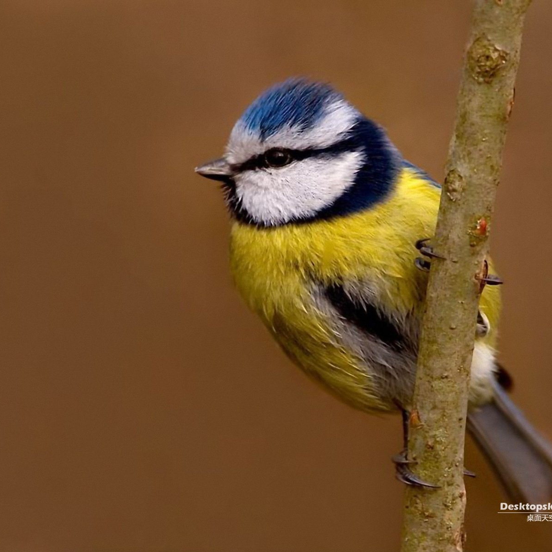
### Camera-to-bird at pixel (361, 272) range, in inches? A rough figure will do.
~9 inches

